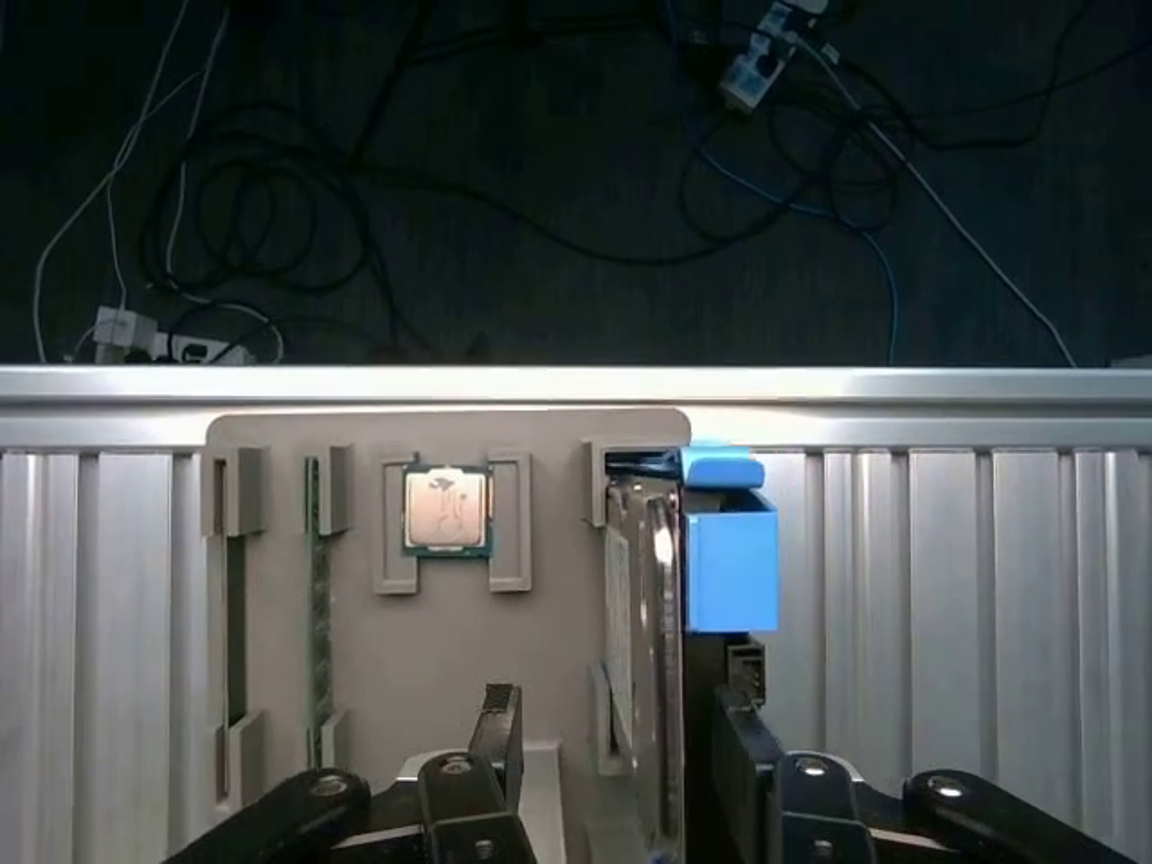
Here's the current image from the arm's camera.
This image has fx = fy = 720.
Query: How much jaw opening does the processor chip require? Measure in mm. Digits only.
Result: 35
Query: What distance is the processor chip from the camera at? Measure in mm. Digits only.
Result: 291
